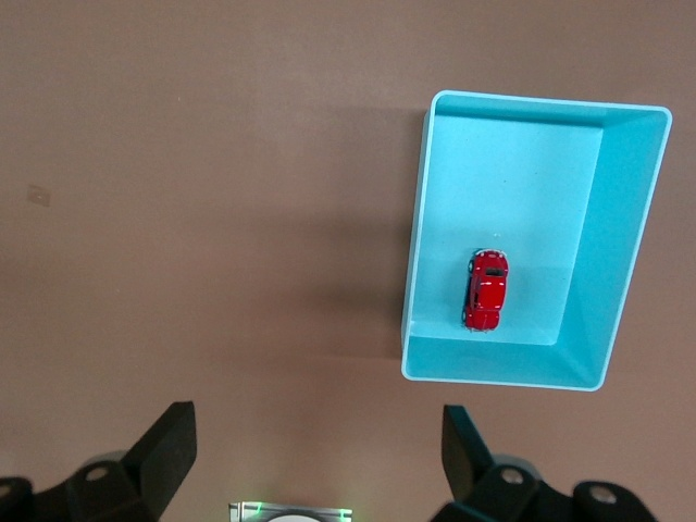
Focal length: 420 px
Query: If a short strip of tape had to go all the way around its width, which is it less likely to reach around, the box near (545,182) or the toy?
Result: The box.
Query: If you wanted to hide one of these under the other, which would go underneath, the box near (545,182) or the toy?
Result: The toy.
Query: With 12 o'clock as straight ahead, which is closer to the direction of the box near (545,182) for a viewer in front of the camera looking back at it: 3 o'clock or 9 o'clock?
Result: 9 o'clock.
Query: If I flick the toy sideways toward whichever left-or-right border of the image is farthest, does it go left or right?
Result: Left.
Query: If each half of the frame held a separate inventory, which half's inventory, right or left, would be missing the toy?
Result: Left.
